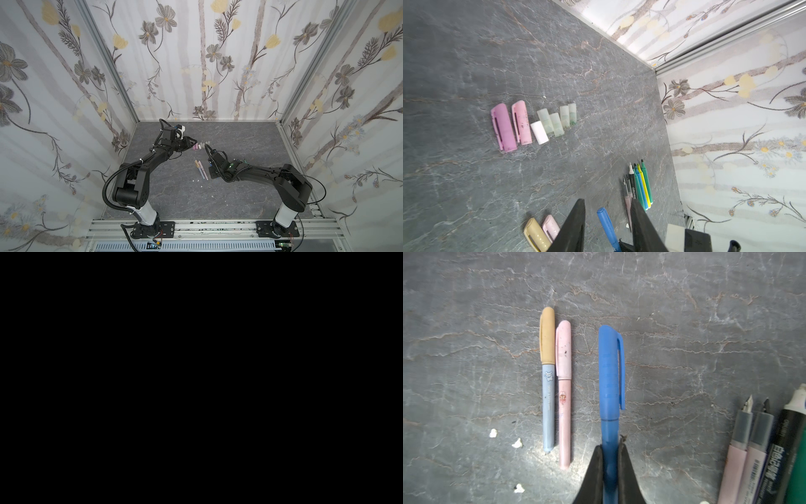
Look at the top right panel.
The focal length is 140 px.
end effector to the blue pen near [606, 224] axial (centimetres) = 6.4
